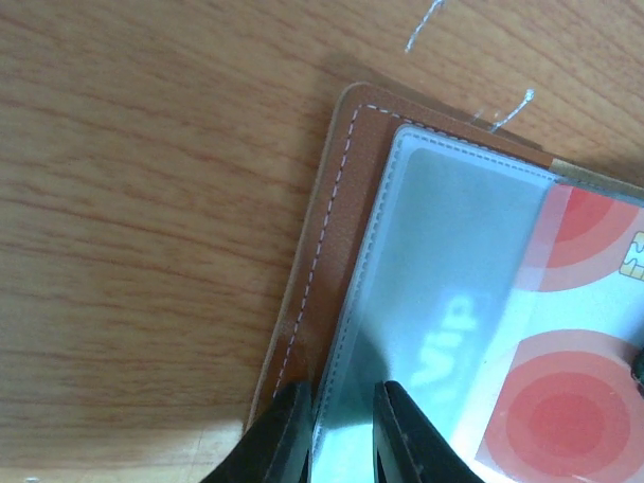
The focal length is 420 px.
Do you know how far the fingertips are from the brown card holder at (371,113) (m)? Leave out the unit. 0.064
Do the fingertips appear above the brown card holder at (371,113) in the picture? no
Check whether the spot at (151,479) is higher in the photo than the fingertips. no
